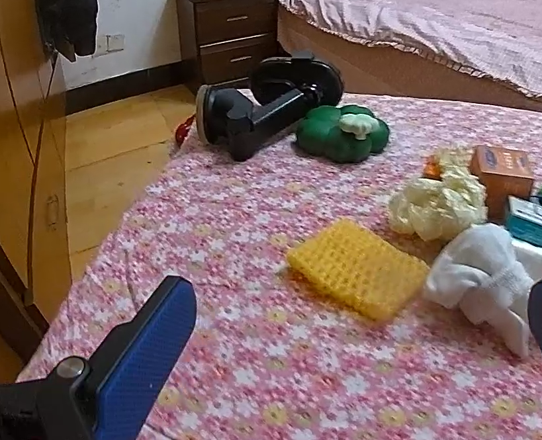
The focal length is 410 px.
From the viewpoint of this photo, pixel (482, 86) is eighty-nine centimetres away.
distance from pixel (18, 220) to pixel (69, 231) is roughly sixty-five centimetres
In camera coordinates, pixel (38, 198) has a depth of eighty centimetres.
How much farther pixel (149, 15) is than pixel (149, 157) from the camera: twenty-seven centimetres.
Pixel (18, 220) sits fifty-nine centimetres from the camera.
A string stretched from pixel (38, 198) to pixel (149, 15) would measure one hundred thirty-six centimetres.
